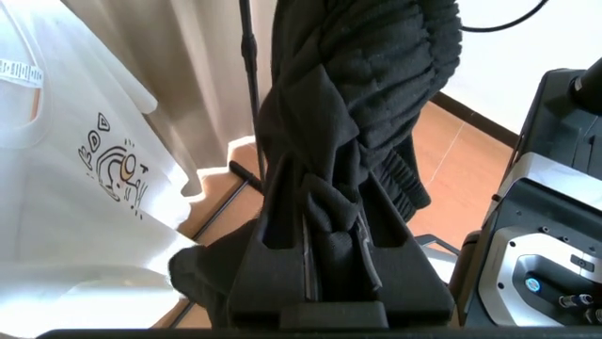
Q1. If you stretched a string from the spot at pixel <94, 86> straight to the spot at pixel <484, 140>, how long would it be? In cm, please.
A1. 176.3 cm.

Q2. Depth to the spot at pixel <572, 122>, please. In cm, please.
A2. 48.8 cm.

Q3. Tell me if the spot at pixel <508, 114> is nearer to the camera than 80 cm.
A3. No.

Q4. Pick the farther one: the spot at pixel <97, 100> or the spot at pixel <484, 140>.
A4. The spot at pixel <484, 140>.

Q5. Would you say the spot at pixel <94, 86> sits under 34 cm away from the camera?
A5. No.

